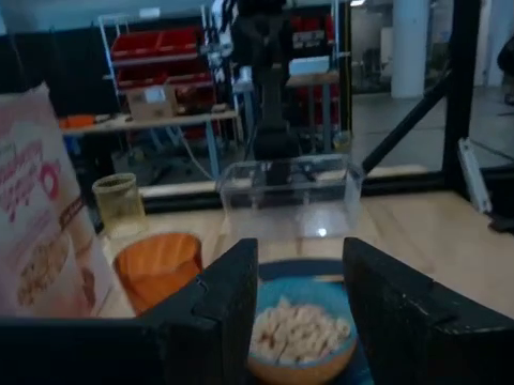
Is the cup lost if only the right half of the frame is kept? -> yes
Which side of centre, right or left, is the only one the cup is present in? -> left
